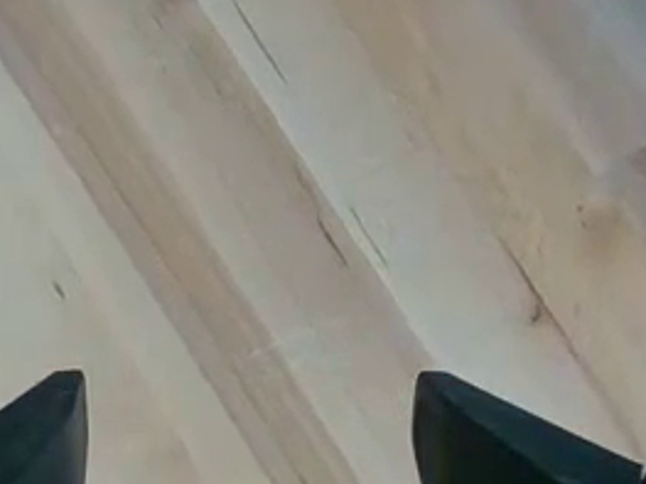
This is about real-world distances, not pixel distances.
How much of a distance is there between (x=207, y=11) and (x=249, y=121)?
0.154 ft

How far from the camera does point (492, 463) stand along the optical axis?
0.089 m

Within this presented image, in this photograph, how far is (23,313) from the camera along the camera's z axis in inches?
10.24

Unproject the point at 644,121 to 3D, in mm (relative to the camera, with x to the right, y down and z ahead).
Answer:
(117, -44, 320)

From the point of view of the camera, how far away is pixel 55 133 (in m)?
0.278

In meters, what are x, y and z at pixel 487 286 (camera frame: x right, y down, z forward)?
(0.056, 0.016, 0.292)

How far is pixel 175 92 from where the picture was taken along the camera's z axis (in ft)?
0.954

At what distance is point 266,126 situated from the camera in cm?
29.3

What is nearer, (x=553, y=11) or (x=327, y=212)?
(x=327, y=212)

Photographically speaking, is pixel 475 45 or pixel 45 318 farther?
pixel 475 45

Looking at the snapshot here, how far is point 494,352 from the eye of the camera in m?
0.286

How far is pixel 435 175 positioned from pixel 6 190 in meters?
0.154

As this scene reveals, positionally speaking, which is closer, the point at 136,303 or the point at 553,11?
the point at 136,303

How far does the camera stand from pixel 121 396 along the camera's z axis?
0.259 m

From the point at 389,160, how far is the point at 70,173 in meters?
0.115

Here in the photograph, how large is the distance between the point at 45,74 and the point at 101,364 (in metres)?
0.109

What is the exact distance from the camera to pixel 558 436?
0.292 feet

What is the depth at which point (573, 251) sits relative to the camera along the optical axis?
0.301 metres

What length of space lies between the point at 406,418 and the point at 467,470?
18.3cm

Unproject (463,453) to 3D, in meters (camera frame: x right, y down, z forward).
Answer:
(0.016, 0.025, 0.096)
